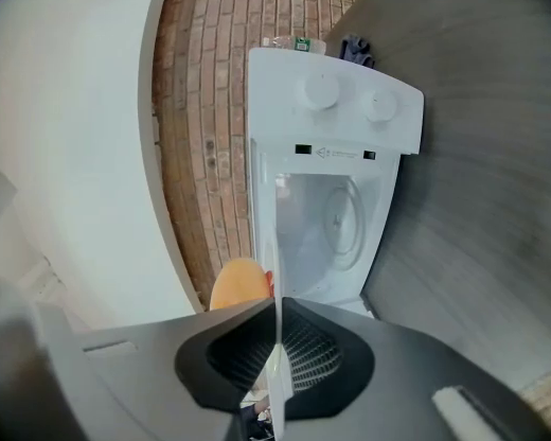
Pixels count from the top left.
farther of the spot at pixel column 202, row 294 and the spot at pixel column 349, row 113: the spot at pixel column 202, row 294
the spot at pixel column 173, row 260 observed depth: 27 inches
estimated 3D distance, the spot at pixel column 306, row 284 to the spot at pixel column 336, row 283: 3 inches
the spot at pixel column 404, row 151 distance from lens: 7 inches
depth at the spot at pixel column 336, row 283: 14 inches
